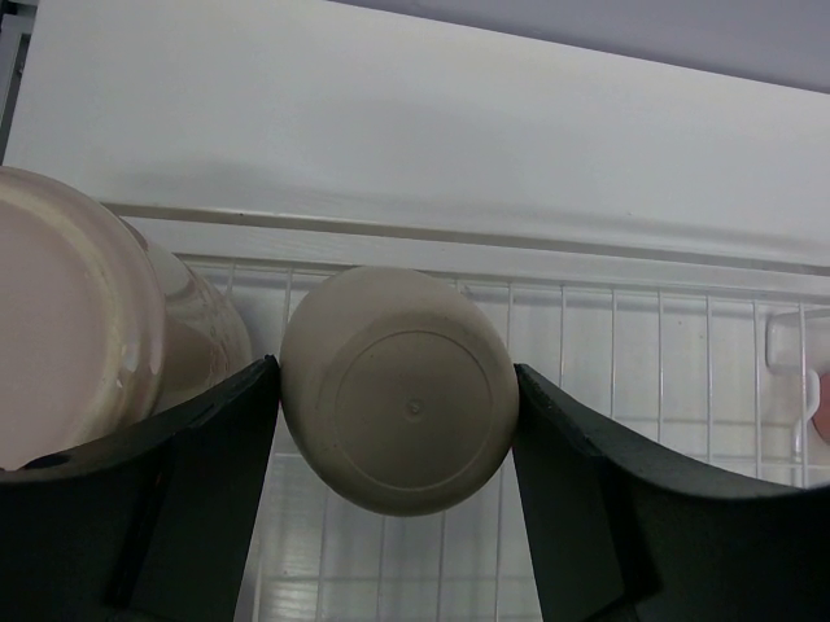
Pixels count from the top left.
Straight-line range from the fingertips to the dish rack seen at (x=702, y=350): 23.9 cm.
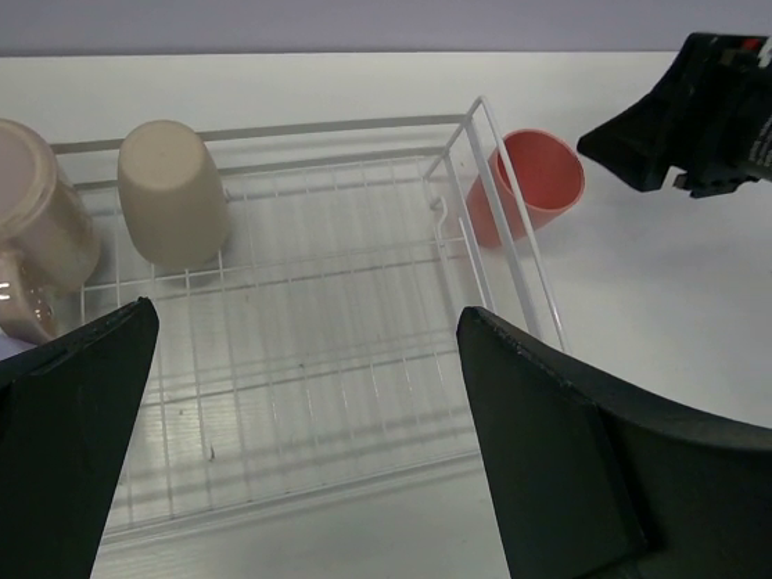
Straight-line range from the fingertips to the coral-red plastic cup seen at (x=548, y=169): 39.1 cm.
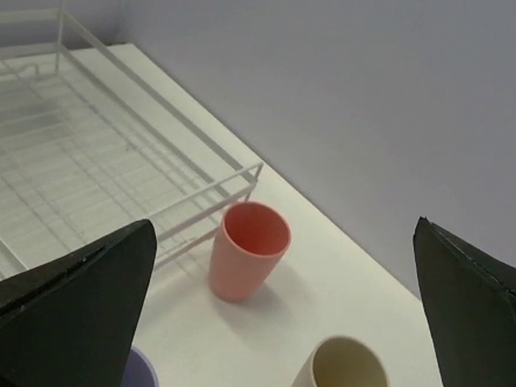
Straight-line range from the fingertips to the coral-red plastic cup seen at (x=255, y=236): 39.6 cm.
